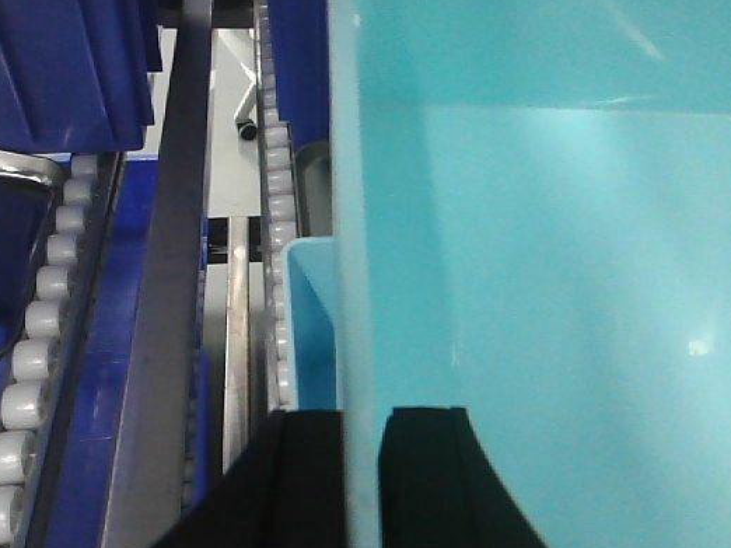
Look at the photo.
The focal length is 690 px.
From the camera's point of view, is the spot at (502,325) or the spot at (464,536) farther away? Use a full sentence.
Given the spot at (464,536) and the spot at (502,325), the farther one from the lens is the spot at (502,325).
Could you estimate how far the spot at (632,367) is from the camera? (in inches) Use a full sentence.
Measured from the camera, the spot at (632,367) is 8.3 inches away.
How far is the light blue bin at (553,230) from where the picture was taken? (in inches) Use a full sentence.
The distance from the camera to the light blue bin at (553,230) is 8.6 inches.
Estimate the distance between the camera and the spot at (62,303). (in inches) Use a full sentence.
Measured from the camera, the spot at (62,303) is 20.0 inches away.
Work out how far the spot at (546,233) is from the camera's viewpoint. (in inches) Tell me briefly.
The camera depth at the spot at (546,233) is 8.6 inches.
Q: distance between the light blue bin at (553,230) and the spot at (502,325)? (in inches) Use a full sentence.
Taking depth into account, the light blue bin at (553,230) and the spot at (502,325) are 1.3 inches apart.
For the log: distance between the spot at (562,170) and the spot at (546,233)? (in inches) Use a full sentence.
The spot at (562,170) and the spot at (546,233) sit about 0.9 inches from each other.
